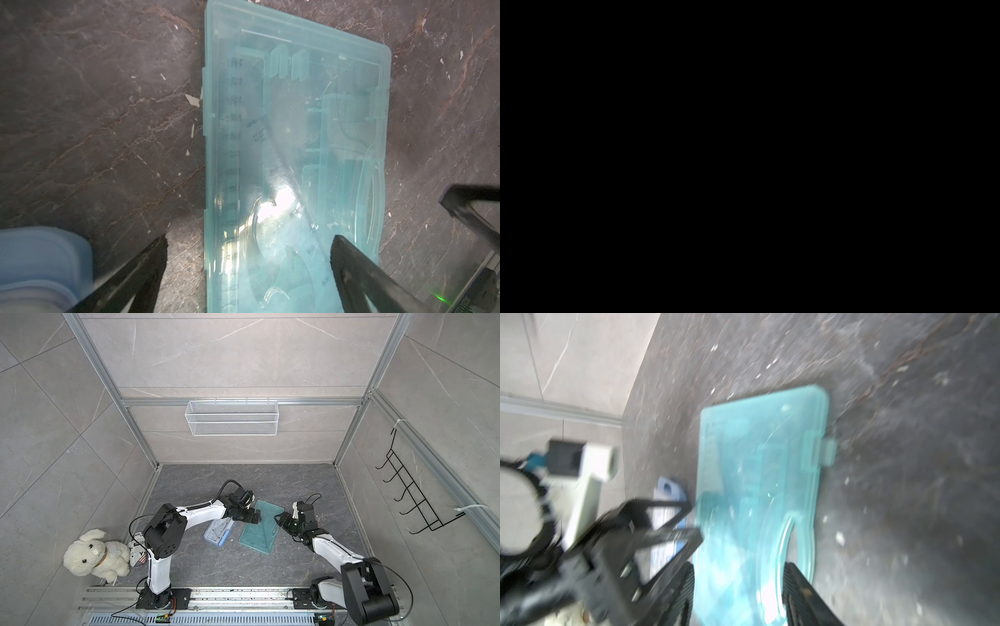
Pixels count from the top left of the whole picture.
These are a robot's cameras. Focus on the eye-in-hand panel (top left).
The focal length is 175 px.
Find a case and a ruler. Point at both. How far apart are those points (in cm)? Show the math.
Case: pixel (297, 121), depth ≈ 13.2 cm
Ruler: pixel (228, 162), depth ≈ 11.5 cm
Offset in the image plane ≈ 5.7 cm
Depth offset = 13.2 − 11.5 = 1.7 cm
Straight-line distance = √(offset in the image plane² + depth offset²) = √(5.7² + 1.7²) = 5.9 cm
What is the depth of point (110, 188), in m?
0.09
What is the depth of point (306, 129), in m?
0.14
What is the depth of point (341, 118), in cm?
14.8
